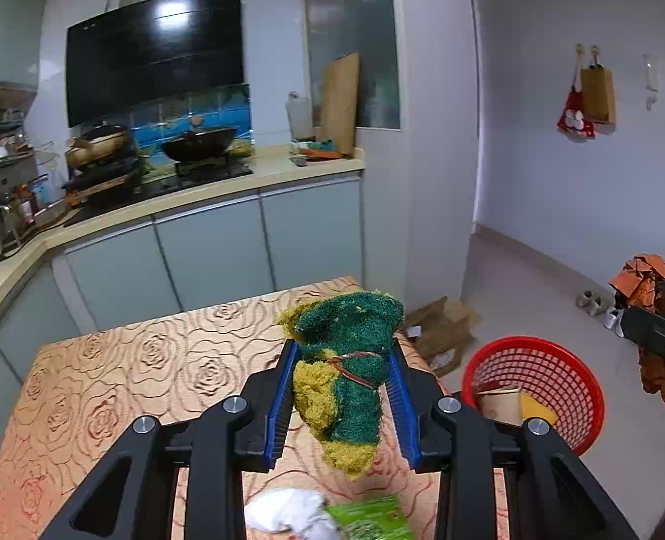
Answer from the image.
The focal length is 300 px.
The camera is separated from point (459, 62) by 74 centimeters.
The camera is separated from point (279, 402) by 8 centimeters.
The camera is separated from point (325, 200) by 107 centimeters.
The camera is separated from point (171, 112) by 114 centimeters.
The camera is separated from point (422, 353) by 101 centimeters.
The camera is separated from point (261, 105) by 131 centimeters.
